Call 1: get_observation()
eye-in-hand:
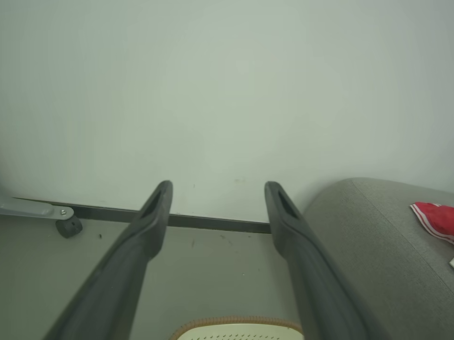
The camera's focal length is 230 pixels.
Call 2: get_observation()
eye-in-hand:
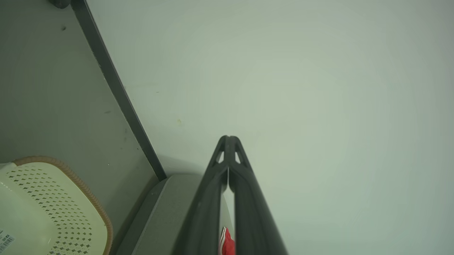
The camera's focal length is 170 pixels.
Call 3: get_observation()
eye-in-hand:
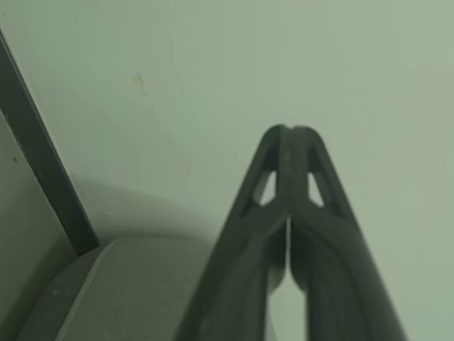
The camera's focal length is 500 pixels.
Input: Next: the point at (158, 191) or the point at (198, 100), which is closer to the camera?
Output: The point at (198, 100)
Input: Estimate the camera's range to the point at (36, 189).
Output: 831 millimetres
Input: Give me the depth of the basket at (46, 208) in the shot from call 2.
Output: 375 millimetres
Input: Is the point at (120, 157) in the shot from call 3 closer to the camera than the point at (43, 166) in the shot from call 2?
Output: Nope
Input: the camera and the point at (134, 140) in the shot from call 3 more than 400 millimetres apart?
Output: Yep
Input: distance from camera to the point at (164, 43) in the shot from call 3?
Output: 627 millimetres
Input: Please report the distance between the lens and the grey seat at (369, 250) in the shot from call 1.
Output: 526 millimetres
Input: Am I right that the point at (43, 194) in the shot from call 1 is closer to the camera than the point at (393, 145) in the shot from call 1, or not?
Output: Yep
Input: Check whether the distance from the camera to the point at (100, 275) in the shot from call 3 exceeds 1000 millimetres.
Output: Nope
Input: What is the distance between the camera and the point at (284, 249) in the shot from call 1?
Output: 90 millimetres
